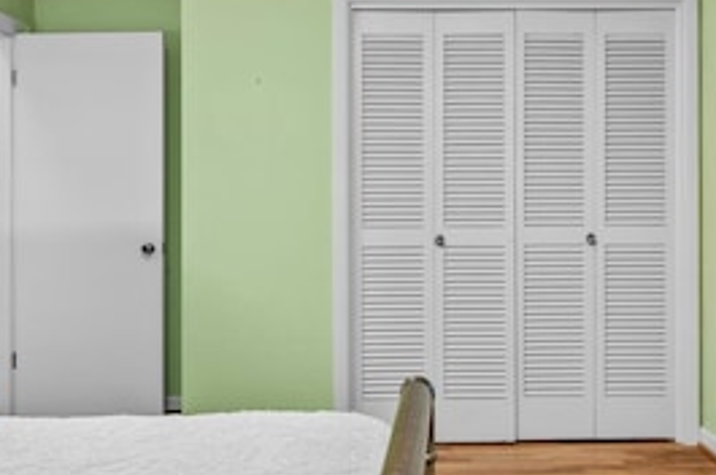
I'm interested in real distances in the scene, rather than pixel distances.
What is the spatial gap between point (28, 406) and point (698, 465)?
3.60m

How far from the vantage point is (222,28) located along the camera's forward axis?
15.5 feet

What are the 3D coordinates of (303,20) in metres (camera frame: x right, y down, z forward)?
(-0.24, -1.02, 4.70)

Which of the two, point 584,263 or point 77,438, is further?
point 584,263

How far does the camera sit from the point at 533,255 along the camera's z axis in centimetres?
461

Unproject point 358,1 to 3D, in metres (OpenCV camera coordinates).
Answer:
(0.02, -1.12, 4.70)

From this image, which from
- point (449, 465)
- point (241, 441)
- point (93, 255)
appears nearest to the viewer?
point (241, 441)

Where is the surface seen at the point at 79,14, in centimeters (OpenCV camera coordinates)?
(-156, -125, 578)

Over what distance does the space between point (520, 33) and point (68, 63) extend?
2.51 m

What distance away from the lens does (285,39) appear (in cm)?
471

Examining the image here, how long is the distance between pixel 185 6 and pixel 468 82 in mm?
1387

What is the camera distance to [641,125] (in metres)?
4.57

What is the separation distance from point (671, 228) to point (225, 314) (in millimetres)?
2197

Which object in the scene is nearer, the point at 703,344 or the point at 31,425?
the point at 31,425

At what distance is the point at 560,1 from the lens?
15.1 feet

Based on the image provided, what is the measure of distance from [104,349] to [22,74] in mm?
1563

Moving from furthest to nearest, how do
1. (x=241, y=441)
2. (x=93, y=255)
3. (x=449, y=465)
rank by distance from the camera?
(x=93, y=255)
(x=449, y=465)
(x=241, y=441)

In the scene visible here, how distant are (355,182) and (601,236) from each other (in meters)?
1.22

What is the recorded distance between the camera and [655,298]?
4530 millimetres

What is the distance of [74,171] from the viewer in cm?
548

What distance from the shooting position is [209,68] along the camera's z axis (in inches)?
186

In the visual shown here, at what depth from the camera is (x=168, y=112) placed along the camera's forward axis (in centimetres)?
559

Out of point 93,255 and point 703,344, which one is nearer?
point 703,344
